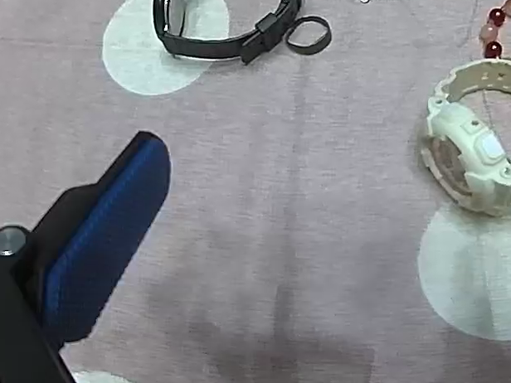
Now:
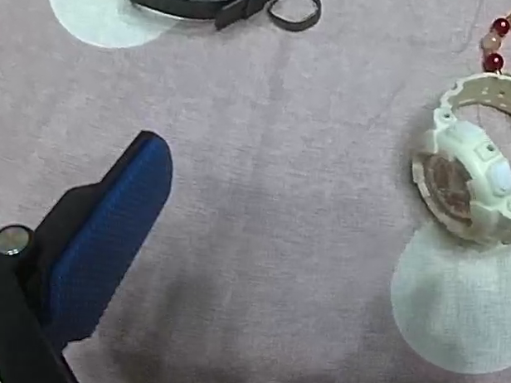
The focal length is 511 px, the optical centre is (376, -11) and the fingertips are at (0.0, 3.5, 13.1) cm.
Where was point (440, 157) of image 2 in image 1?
[438, 139]
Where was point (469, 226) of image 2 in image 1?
[472, 198]
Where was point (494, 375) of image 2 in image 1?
out of view
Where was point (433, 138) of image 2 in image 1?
[428, 123]
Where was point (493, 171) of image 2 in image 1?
[480, 143]
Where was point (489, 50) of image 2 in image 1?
[488, 40]
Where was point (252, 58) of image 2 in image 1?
[278, 83]
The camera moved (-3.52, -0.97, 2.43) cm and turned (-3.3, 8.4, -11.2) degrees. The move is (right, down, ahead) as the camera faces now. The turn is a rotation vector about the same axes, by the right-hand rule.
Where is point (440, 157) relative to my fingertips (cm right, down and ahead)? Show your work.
In image 1: (438, 139)
Lens distortion: small
Corrected for the turn = (438, 139) rotated by (3.3, -8.4, 11.2) degrees = (336, 109)
Disparity in x = 336 - 440 = -104 px
Pixels from centre = 336 - 376 = -40 px
Depth = (focal length · move right - pixels from centre · move ahead) / disparity = (511 · (-3.52) - (-40) · 2.43) / (-104) = (-1798.72 - (-97.2)) / (-104) = -1701.52 / (-104) = 16.4 cm
Right of the camera ≈ 2.1 cm
Down from the camera ≈ 5.6 cm
Offset = (right, down, depth) - fingertips = (2.1, 5.6, 16.4) - (0.0, 3.5, 13.1) = (2.1, 2.1, 3.3) cm
If I closed now, would that point be between the fingertips? no
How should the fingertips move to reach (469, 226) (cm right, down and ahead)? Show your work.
In image 1: (472, 198)
Lens distortion: large, but it mostly cancels out here
Corrected for the turn = (472, 198) rotated by (3.3, -8.4, 11.2) degrees = (357, 169)
Disparity in x = 357 - 469 = -112 px
Pixels from centre = 357 - 376 = -19 px
Depth = (focal length · move right - pixels from centre · move ahead) / disparity = (511 · (-3.52) - (-19) · 2.43) / (-112) = (-1798.72 - (-46.17)) / (-112) = -1752.55 / (-112) = 15.6 cm
Right of the camera ≈ 3.1 cm
Down from the camera ≈ 8.0 cm
Offset = (right, down, depth) - fingertips = (3.1, 8.0, 15.6) - (0.0, 3.5, 13.1) = (3.1, 4.5, 2.5) cm
If I closed now, would that point be between the fingertips? no
